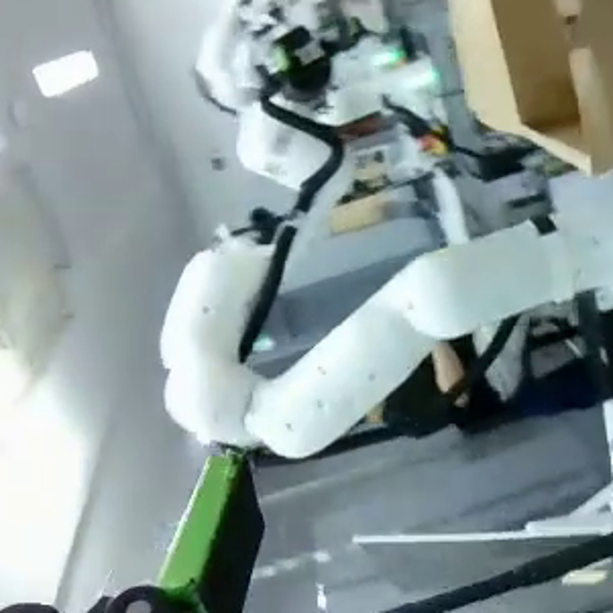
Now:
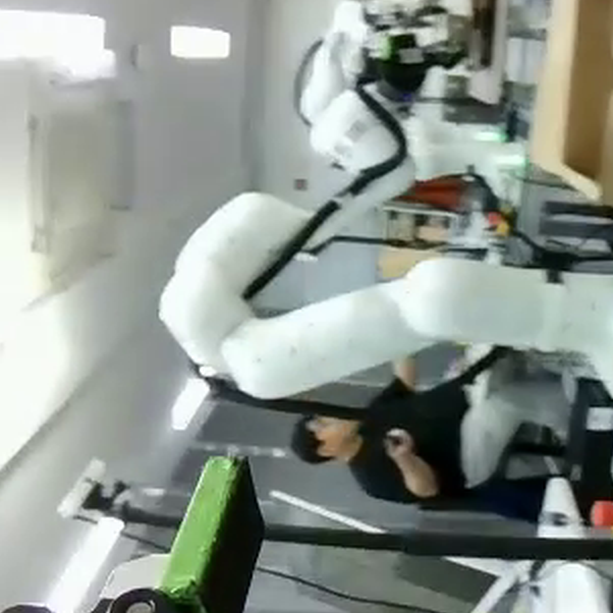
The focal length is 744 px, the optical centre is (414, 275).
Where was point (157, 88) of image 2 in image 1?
[46, 135]
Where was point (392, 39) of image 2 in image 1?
[281, 44]
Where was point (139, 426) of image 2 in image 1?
[167, 461]
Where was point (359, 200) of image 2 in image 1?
[311, 215]
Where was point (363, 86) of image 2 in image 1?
[270, 99]
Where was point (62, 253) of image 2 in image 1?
[28, 338]
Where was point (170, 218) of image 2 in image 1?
[111, 253]
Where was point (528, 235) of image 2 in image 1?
[468, 146]
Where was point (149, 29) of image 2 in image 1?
[14, 84]
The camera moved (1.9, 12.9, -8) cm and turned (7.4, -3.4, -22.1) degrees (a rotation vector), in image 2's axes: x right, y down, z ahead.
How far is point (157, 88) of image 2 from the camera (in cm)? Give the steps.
Match in image 1: (46, 135)
Lens distortion: too large to triangulate
Estimated depth ≈ 397.5 cm
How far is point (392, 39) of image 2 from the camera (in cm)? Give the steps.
Match in image 1: (281, 44)
Lens distortion: too large to triangulate
Estimated depth ≈ 106.4 cm
